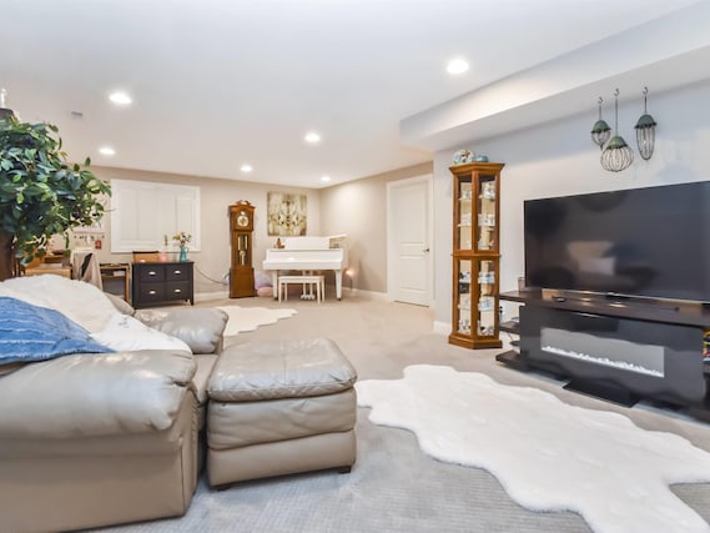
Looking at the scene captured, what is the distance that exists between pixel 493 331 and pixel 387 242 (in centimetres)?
314

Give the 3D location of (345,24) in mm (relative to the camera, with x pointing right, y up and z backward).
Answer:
(-55, 1391, -2227)

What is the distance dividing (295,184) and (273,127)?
350 cm

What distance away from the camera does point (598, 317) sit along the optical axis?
8.18ft

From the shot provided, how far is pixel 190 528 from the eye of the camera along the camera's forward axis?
1.36 meters

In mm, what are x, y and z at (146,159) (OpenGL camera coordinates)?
(-2923, 1510, -5568)

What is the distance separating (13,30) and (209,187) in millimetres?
4688

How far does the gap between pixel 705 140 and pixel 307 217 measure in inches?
259

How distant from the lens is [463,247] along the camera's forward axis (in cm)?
383

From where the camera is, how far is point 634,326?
7.63ft

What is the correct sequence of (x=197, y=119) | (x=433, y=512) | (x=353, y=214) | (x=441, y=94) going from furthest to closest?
(x=353, y=214), (x=197, y=119), (x=441, y=94), (x=433, y=512)

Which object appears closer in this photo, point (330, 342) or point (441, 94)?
point (330, 342)

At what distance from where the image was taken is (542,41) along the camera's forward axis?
7.85 feet

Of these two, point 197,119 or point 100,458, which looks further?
point 197,119

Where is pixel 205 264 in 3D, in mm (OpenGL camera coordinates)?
(-2649, 44, -6983)

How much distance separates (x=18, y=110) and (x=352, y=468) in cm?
420

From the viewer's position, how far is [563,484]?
153 cm

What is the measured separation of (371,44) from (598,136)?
177cm

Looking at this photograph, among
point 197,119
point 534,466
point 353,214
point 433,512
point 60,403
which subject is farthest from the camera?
point 353,214

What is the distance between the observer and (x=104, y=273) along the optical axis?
584cm

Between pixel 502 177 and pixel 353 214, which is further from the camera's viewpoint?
pixel 353 214

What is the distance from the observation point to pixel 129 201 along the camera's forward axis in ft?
20.7

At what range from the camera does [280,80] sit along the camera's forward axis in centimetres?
296
